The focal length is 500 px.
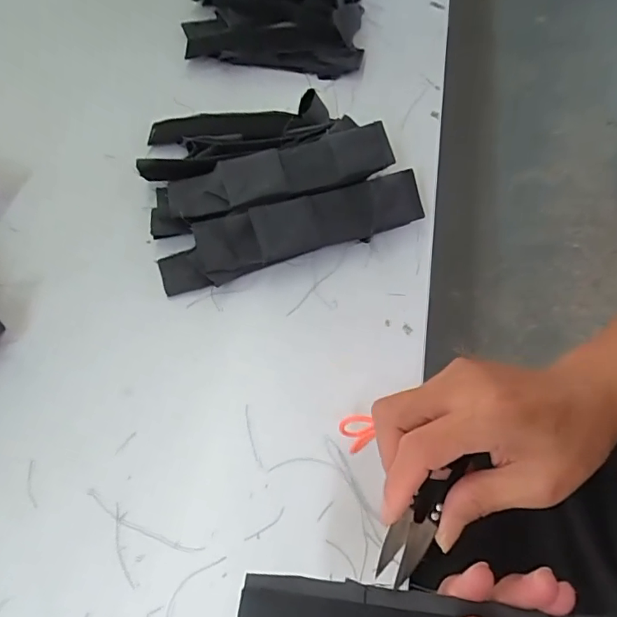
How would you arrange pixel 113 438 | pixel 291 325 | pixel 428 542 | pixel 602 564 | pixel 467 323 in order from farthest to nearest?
pixel 467 323 > pixel 291 325 > pixel 113 438 > pixel 602 564 > pixel 428 542

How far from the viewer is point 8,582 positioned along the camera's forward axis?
0.321 meters

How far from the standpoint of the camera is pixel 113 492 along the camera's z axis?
1.133ft

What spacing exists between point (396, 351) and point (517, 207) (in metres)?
1.214

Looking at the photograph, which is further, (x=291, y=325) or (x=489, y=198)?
(x=489, y=198)

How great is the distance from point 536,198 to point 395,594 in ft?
4.882

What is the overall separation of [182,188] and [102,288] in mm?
117

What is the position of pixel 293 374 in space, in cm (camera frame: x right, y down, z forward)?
(-1.2, 5.2, 39.2)

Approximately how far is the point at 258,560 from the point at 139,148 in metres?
0.433

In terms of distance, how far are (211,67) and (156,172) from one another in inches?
8.41

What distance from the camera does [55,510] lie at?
1.119 ft

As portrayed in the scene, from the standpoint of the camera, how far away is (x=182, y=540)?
331mm

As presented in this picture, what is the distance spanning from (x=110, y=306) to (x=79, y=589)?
0.221m

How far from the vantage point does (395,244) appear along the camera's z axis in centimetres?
45.0

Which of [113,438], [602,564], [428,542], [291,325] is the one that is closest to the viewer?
[428,542]

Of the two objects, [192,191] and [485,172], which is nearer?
[192,191]

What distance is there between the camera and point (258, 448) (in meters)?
0.360

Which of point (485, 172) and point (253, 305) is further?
point (485, 172)

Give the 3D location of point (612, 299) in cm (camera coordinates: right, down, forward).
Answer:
(79.9, -2.4, 132.4)

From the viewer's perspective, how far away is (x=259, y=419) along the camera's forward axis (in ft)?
1.218

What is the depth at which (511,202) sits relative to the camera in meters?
1.443

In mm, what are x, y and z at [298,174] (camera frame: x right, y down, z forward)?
(-9, -119, 438)

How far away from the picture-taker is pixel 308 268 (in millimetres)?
444
